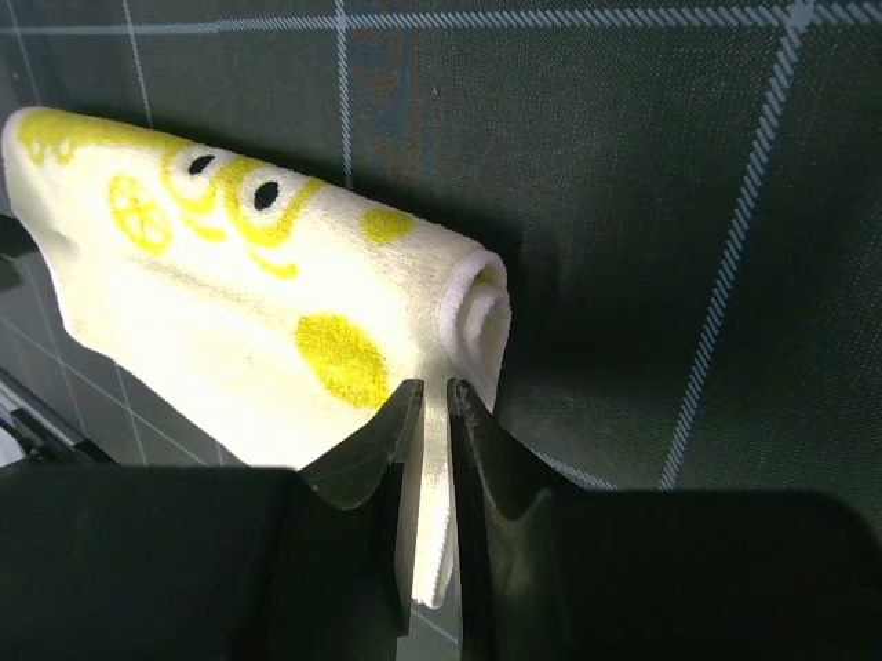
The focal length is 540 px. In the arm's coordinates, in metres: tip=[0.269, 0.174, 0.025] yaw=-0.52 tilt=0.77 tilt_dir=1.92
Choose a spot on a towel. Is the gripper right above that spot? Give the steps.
Towel: pixel (250, 303)
Spot straight below the gripper: (433, 394)
Error right in the picture ≈ -0.073 m
Error up in the picture ≈ 0.012 m
Picture right, in the arm's axes = (cos(yaw), sin(yaw)) = (cos(-0.52), sin(-0.52)) = (0.868, -0.497)
Picture up, in the arm's axes = (-sin(yaw), cos(yaw)) = (0.497, 0.868)
Move = error right * picture right + error up * picture up = -0.073 * (0.868, -0.497) + 0.012 * (0.497, 0.868) = (-0.057, 0.047) m
Goal = tip + move = (0.269, 0.174) + (-0.057, 0.047) = (0.212, 0.221) m
Length of the move = sqrt((-0.057)^2 + 0.047^2) = 0.074 m
Lined up (within 0.02 m)? 0.074 >= 0.02, so no
